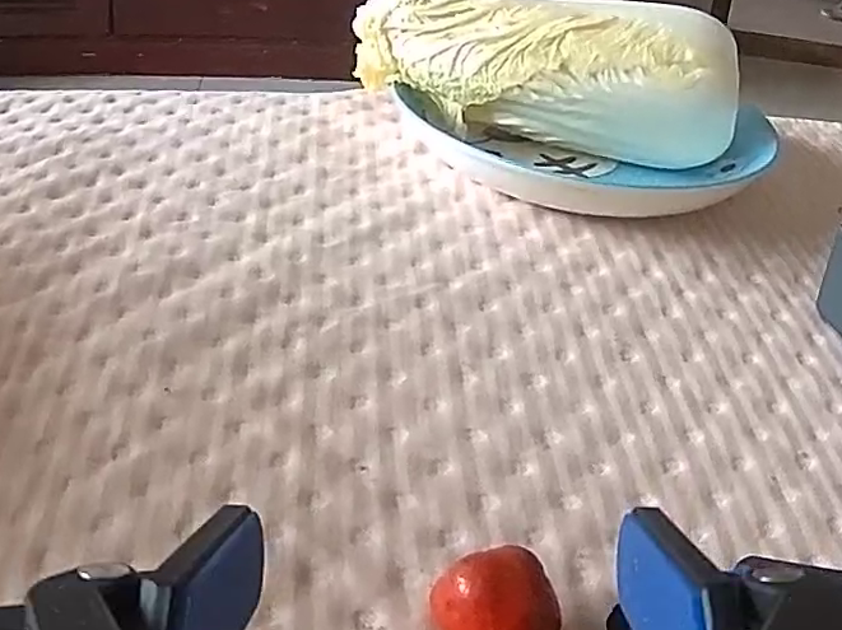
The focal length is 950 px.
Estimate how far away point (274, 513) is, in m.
0.271
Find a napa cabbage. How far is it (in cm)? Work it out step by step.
Position in the image: (561, 63)
Opposite edges: (356, 57), (739, 95)
Apparent size = sqrt((739 - 356)^2 + (95 - 57)^2) = 385 px
True size ≈ 19.6 cm
Distance from the camera = focal length * true size / apparent size = 950 * 19.6 / 385 = 48.4 cm
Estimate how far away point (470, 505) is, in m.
0.282
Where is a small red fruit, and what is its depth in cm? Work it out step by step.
Position in the image: (493, 606)
Opposite edges: (435, 629), (554, 590)
Apparent size = sqrt((554 - 435)^2 + (629 - 590)^2) = 125 px
True size ≈ 3.1 cm
Distance from the camera = focal length * true size / apparent size = 950 * 3.1 / 125 = 23.6 cm
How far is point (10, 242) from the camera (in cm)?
37.3
